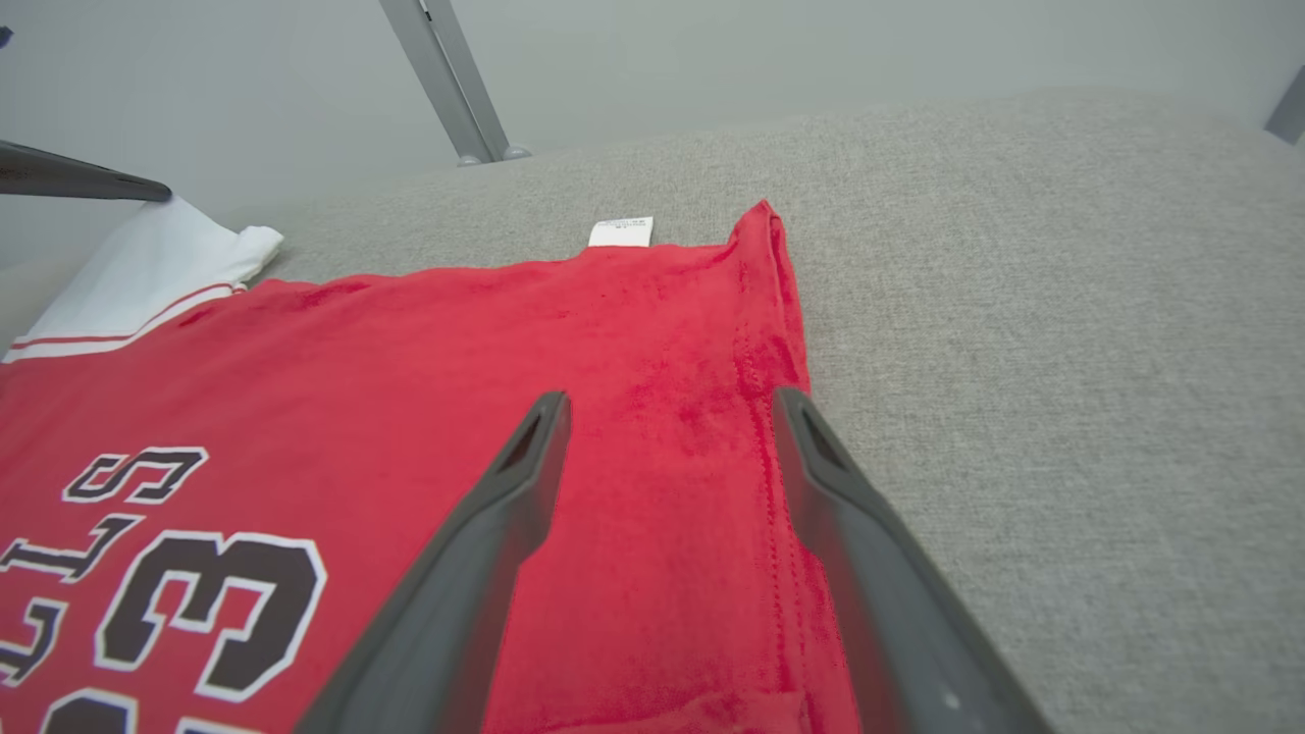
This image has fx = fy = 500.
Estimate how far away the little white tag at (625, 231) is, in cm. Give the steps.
Real size ≈ 2.8 cm
Edges: (591, 231), (651, 231)
Size in pixels = 651 - 591 = 60 px
Distance = focal length × real size / size in pixels = 500 × 2.8 / 60 = 23.3 cm
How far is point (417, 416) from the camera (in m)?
0.177
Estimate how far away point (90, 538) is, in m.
0.172
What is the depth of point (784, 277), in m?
0.185
